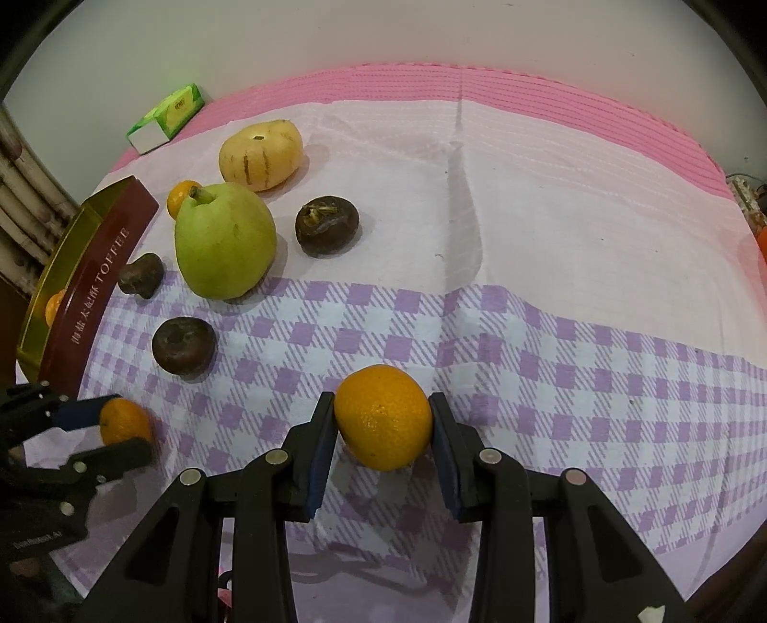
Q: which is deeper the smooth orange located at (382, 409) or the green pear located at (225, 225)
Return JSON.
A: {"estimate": "green pear"}
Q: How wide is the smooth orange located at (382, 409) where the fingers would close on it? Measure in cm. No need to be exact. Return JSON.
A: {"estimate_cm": 3}
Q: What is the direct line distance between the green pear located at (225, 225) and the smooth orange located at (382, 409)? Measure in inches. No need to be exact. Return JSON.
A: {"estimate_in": 4}
